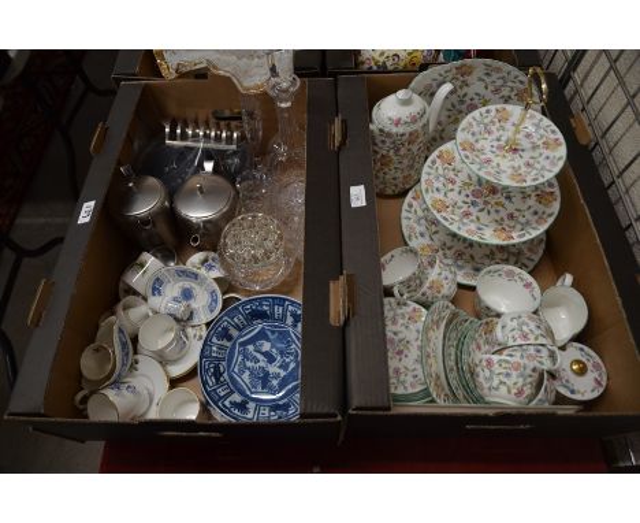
The distance from the camera to the floral pattern teapot at x=402, y=137 comes out to 1036 millimeters.
The floral sandwich plate at x=461, y=245 and the blue and white transferware plate at x=253, y=360 are 382 millimeters apart.
The blue and white transferware plate at x=253, y=360 sits 993 millimeters from the camera.
The depth of the floral sandwich plate at x=461, y=245 is 1050 millimeters.
